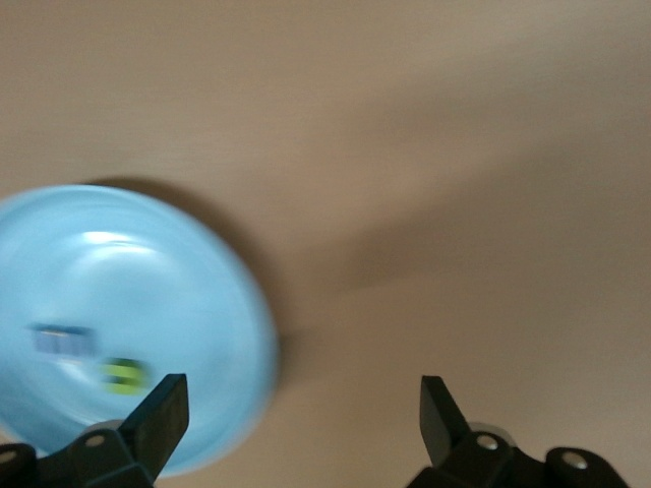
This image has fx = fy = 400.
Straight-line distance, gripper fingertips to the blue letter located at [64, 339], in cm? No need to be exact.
19 cm

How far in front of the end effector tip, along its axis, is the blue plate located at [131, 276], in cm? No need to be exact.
9 cm

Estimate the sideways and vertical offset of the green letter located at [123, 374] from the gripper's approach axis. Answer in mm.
Left 127 mm, down 31 mm

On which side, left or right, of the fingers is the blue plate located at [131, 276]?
Left

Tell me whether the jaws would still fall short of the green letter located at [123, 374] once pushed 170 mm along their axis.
No

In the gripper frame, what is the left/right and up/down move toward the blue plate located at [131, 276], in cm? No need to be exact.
Left 12 cm, up 4 cm

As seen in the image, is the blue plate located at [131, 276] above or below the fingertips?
Above

